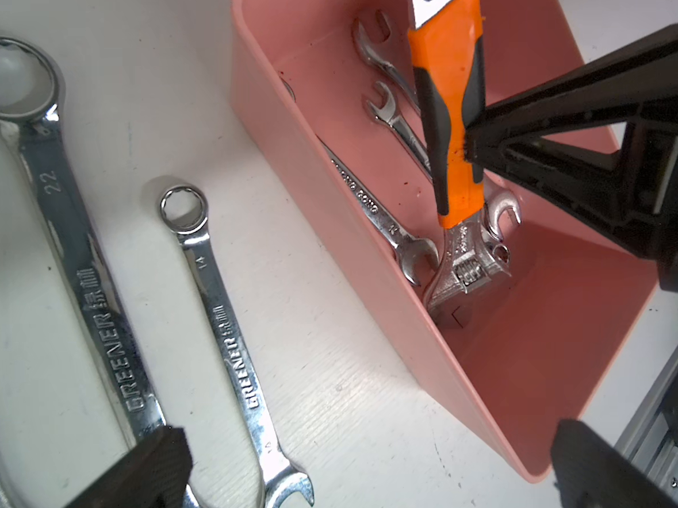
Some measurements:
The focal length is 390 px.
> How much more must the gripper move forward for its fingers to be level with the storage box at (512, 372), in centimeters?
Close to 10.2 cm.
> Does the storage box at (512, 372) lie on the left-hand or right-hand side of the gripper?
Right.
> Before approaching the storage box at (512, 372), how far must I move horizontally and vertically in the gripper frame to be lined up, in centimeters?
The in-plane displacement from the gripper axis to the storage box at (512, 372) amounts to 8.1 cm to the right and 8.7 cm down.
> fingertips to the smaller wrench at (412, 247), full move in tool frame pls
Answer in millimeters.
The gripper should go 24 mm to the right, 34 mm down and 147 mm forward.
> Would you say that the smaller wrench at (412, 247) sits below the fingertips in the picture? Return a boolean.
False.
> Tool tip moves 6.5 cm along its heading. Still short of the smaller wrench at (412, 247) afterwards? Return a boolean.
true
